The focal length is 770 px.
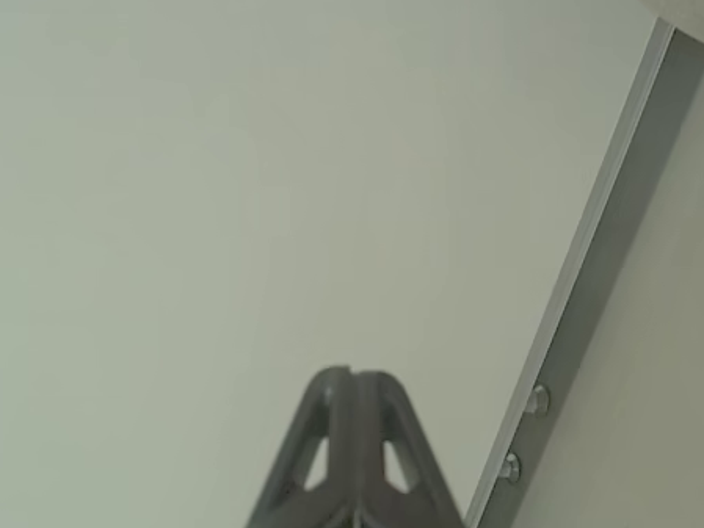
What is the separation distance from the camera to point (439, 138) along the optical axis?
0.654 meters

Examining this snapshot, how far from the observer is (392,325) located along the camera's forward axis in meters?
0.721

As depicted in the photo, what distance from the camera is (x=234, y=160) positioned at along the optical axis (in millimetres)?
618

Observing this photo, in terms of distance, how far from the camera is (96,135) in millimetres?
578

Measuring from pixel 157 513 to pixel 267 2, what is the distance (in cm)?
48.4

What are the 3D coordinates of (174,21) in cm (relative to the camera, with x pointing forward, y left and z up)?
(56.4, 12.8, 17.5)

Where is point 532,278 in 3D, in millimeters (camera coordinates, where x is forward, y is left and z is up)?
(728, -169, -14)

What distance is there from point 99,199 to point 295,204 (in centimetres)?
15.8

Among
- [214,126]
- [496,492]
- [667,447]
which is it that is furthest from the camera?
[496,492]

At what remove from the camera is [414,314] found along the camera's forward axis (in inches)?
28.39

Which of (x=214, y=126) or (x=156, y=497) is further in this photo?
(x=156, y=497)

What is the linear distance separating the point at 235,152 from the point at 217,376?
0.207 metres

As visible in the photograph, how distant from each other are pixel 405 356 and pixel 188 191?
258 mm

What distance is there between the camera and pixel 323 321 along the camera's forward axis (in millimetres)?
698

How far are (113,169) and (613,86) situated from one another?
16.14 inches

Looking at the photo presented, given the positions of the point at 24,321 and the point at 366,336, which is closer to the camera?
the point at 24,321

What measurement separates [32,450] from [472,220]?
448mm

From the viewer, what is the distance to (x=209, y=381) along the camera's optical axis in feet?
2.273

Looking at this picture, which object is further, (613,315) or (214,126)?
(613,315)

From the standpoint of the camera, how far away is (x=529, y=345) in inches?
30.02

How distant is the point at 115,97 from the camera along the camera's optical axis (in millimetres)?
572

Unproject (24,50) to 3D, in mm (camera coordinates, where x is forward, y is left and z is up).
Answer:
(541, 229, 149)

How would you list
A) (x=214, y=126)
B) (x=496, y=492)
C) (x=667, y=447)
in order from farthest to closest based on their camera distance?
1. (x=496, y=492)
2. (x=667, y=447)
3. (x=214, y=126)
